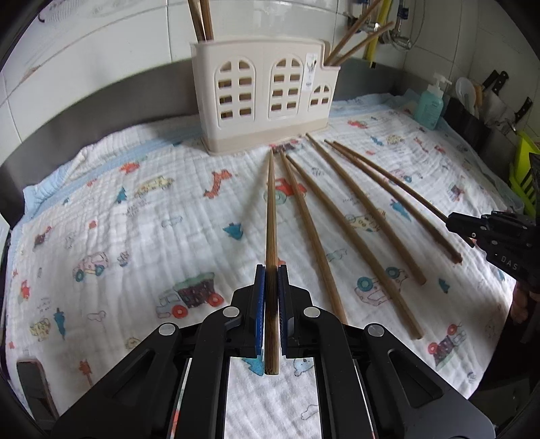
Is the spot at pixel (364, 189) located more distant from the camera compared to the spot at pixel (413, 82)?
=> no
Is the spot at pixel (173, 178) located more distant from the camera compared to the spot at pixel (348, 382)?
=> yes
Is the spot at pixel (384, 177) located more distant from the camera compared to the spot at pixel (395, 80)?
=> no
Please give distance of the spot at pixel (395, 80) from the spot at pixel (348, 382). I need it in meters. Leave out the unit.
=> 0.694
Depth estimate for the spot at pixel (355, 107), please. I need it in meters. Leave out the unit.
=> 0.387
